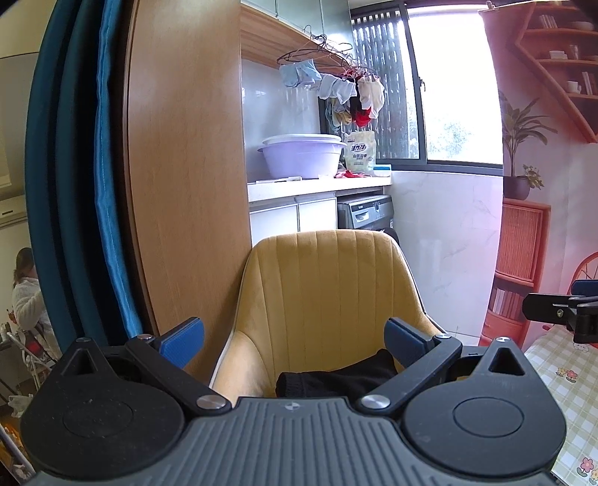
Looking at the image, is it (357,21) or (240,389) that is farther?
(357,21)

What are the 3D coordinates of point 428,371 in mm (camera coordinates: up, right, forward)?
(-35, 40, 70)

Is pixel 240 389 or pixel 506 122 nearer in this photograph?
pixel 240 389

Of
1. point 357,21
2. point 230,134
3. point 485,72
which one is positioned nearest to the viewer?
point 230,134

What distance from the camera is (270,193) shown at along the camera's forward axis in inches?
33.64

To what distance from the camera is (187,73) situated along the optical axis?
0.358 meters

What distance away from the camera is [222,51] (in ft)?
1.324

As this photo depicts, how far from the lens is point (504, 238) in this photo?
0.808 meters

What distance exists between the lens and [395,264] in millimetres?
676

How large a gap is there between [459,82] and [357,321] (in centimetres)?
168.1

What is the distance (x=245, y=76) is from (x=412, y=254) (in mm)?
1477

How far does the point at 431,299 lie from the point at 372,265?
4.193 feet

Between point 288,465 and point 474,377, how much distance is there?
0.182 feet

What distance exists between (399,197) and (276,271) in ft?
4.329

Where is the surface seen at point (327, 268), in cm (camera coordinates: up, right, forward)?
(-3.8, 8.7, 69.1)

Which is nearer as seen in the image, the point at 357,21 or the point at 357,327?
the point at 357,327

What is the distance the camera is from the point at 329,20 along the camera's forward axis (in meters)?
1.293

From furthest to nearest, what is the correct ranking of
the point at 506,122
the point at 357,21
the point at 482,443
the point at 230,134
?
1. the point at 357,21
2. the point at 506,122
3. the point at 230,134
4. the point at 482,443

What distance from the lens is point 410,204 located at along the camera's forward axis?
165.8 cm

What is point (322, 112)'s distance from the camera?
5.728 ft

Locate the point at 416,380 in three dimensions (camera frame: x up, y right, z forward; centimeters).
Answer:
(-3.5, 3.4, 6.6)

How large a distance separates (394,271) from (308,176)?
75.9 cm

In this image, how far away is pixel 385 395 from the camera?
6.1 cm
